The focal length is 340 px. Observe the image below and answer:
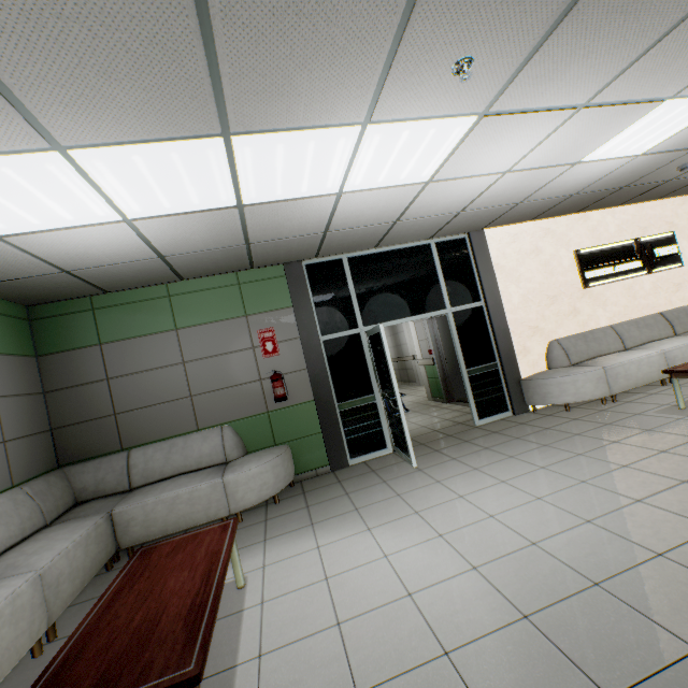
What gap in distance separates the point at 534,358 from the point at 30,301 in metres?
7.69

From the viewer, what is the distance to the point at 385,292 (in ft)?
18.8

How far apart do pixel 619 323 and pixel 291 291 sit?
6050mm

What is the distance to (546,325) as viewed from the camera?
6.23 m

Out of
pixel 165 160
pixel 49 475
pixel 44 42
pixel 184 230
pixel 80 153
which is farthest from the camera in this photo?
pixel 49 475

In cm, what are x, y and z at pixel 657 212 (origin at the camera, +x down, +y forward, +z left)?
(-268, 700, -638)

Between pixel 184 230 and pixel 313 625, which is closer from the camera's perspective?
pixel 313 625

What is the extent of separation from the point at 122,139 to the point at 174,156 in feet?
1.09

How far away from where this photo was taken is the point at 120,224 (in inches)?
123

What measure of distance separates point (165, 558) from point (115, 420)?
9.68ft

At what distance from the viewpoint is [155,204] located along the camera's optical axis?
294 cm

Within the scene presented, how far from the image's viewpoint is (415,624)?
2.06 meters

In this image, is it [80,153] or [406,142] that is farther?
[406,142]

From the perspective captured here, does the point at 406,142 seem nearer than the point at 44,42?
No

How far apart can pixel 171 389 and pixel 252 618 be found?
3335mm

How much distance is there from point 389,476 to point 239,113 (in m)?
4.14

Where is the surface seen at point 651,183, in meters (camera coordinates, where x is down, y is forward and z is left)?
(-2.69, 5.75, -5.15)

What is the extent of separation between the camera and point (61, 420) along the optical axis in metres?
4.61

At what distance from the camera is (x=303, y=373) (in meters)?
5.32

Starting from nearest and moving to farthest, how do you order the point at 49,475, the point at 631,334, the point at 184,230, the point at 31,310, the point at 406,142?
1. the point at 406,142
2. the point at 184,230
3. the point at 49,475
4. the point at 31,310
5. the point at 631,334

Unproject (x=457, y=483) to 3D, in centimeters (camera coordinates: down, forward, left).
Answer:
(155, 383, -126)

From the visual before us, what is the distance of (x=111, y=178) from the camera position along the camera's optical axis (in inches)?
97.9

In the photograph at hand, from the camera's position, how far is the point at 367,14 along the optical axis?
1.72 metres
